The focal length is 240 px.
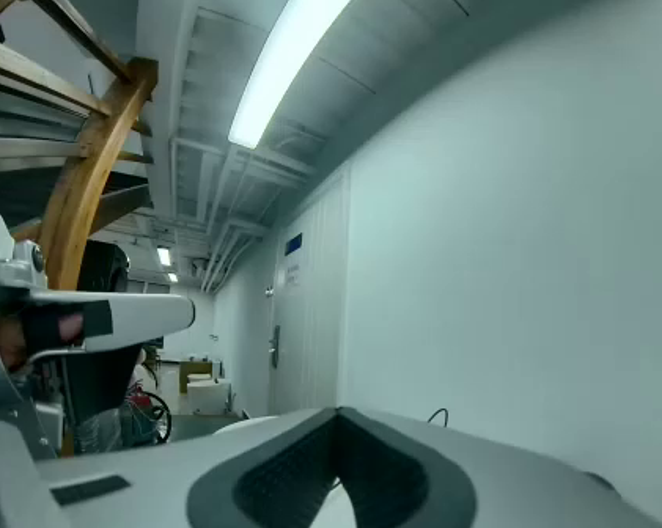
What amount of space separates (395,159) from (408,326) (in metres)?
0.71

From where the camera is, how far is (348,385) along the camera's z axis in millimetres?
955

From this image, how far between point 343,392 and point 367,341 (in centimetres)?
28.2

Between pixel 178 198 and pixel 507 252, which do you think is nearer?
pixel 507 252

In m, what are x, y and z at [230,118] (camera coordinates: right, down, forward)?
(-0.693, -1.017, 1.485)

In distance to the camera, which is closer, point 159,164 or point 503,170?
point 503,170

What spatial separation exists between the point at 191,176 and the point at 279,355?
1.88 m

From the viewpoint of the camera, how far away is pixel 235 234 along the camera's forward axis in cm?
264.9

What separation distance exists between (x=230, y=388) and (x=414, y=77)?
3.87 metres

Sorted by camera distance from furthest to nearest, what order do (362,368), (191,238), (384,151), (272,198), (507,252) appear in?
(191,238) > (272,198) > (384,151) > (362,368) > (507,252)

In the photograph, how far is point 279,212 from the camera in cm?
224.3

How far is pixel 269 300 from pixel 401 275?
1.49 meters

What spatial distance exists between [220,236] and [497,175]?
8.620ft

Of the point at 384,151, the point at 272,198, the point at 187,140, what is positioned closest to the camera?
the point at 384,151

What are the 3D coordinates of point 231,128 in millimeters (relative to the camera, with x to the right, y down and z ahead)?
(-550, -767, 1213)

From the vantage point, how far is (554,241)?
1.440 feet

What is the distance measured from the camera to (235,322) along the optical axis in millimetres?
3229

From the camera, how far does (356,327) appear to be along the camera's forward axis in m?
0.99

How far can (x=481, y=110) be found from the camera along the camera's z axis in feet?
2.16

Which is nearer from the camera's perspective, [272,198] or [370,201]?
[370,201]

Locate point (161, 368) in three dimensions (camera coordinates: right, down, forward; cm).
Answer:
(-412.6, 240.2, 471.7)

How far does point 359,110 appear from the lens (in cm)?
135.6

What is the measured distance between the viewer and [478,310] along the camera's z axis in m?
0.57
